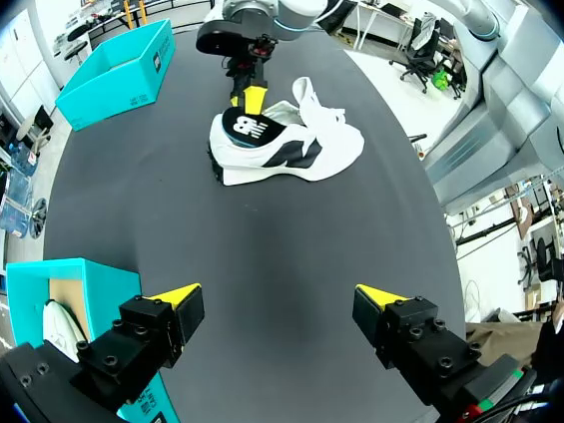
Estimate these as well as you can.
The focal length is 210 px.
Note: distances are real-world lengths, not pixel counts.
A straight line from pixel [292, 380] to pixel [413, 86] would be 127.1 in long.
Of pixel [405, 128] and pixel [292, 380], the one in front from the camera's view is pixel [292, 380].
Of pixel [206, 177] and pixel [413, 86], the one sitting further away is pixel [413, 86].
